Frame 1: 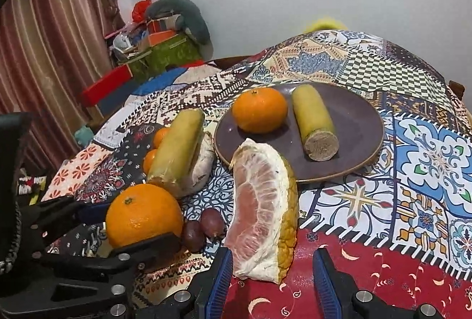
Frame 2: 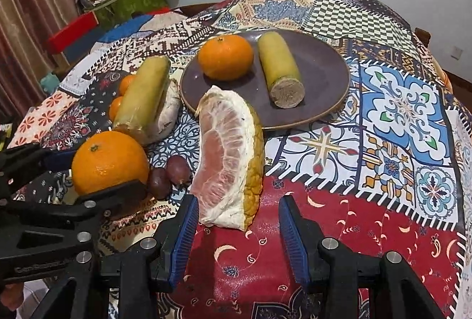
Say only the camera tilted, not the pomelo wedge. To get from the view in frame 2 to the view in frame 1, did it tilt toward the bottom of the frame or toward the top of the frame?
Toward the top of the frame.
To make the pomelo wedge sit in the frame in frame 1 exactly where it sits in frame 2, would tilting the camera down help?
Yes.
